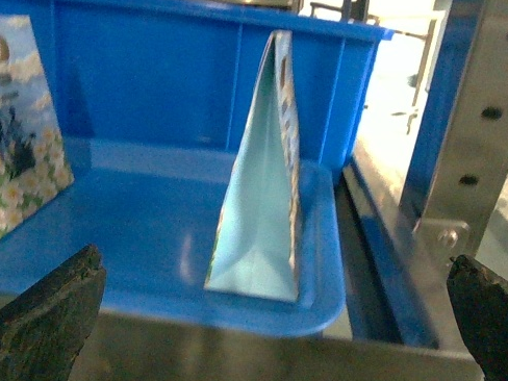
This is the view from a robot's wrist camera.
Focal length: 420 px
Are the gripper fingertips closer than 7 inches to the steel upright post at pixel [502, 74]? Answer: no
